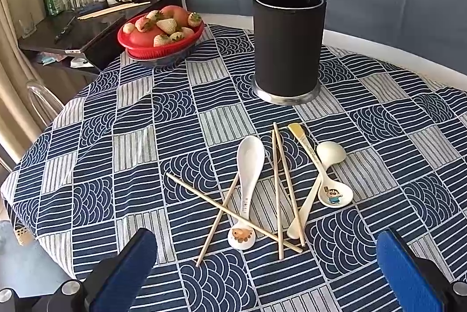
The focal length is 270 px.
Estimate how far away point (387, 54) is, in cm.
55.2
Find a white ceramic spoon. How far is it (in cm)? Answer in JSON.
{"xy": [252, 152], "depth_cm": 34.5}
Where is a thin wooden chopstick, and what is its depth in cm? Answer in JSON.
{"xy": [220, 206], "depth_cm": 30.9}
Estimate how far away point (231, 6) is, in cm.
64.3
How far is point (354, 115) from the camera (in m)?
0.418
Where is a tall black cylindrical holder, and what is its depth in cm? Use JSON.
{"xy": [289, 16], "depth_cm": 32.1}
